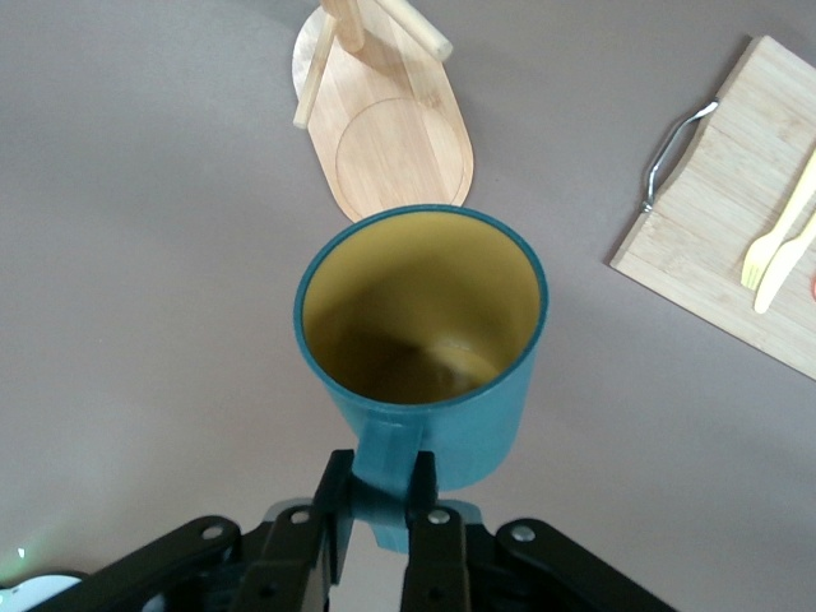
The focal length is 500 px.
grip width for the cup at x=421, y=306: 0.070 meters.
